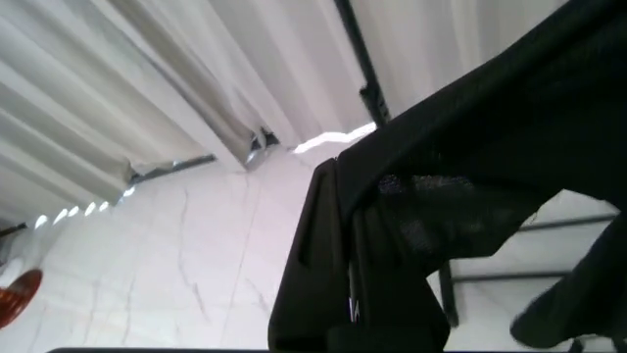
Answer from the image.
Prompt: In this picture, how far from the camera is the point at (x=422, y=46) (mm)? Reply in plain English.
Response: Along the camera's viewing axis, the point at (x=422, y=46) is 1189 millimetres out.

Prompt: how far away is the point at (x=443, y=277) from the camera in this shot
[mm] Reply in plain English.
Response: The point at (x=443, y=277) is at a depth of 978 millimetres.

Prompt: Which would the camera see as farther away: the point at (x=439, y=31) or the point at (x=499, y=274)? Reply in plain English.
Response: Of the pair the point at (x=439, y=31) and the point at (x=499, y=274), the one farther out is the point at (x=439, y=31).

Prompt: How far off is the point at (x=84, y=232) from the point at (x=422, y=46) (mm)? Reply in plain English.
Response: The real-world distance between the point at (x=422, y=46) and the point at (x=84, y=232) is approximately 2281 millimetres.

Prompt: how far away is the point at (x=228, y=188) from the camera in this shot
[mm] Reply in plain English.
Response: The point at (x=228, y=188) appears at a camera distance of 1724 millimetres.

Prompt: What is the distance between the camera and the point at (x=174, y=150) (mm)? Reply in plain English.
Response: The distance from the camera to the point at (x=174, y=150) is 1834 millimetres.

